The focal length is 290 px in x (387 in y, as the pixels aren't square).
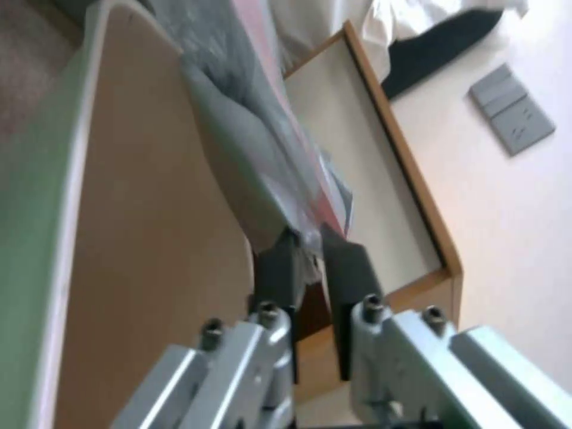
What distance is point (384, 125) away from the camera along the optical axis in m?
0.427

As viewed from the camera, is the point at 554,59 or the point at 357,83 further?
the point at 554,59

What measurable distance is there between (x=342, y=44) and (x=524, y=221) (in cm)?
46.3

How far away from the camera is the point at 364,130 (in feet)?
1.459

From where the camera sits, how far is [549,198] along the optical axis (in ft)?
1.915

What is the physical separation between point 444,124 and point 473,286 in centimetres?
31.8

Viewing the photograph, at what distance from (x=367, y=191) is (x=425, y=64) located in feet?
1.662

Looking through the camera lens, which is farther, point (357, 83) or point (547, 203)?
point (547, 203)

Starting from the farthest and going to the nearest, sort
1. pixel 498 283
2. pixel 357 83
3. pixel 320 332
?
pixel 498 283, pixel 357 83, pixel 320 332

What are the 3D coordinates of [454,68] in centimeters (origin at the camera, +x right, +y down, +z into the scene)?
(45.0, -29.4, 76.5)

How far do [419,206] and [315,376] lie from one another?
1.013 feet

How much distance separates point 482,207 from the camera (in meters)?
0.638

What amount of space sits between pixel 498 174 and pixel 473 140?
0.087 meters

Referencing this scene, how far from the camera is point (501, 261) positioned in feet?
1.930

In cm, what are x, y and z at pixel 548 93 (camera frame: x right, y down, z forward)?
(58.8, -20.5, 64.2)

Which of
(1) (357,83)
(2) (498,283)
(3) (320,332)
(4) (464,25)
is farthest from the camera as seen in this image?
(4) (464,25)

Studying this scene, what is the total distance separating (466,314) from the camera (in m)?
0.587

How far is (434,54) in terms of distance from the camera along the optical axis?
744 mm

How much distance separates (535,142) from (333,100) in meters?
0.484

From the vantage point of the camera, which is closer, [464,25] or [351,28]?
[351,28]

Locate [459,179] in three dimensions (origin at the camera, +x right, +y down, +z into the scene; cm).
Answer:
(40.9, -6.5, 68.1)

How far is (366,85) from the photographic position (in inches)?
18.31

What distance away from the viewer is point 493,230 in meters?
0.613
